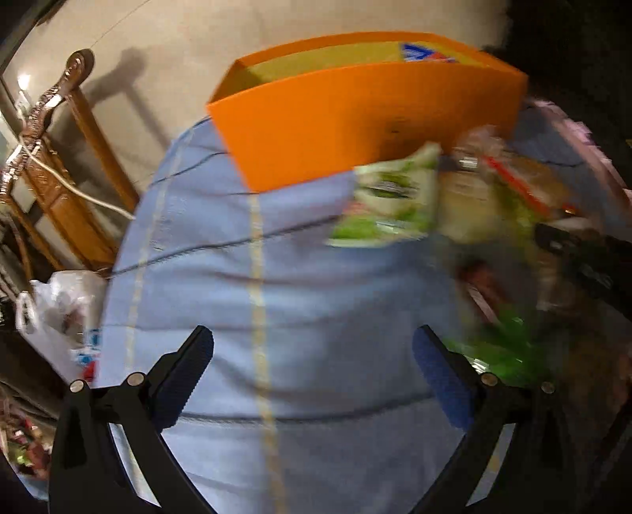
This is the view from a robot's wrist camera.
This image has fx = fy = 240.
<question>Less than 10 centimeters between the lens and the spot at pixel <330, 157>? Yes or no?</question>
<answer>No.</answer>
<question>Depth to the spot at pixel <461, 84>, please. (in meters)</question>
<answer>0.15 meters.</answer>
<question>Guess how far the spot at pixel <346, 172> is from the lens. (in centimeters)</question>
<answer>24 centimeters.</answer>
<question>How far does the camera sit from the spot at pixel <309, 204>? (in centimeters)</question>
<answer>23 centimeters.</answer>
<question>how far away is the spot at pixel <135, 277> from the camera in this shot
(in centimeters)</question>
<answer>24 centimeters.</answer>
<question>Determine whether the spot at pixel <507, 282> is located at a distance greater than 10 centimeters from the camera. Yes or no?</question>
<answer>Yes.</answer>
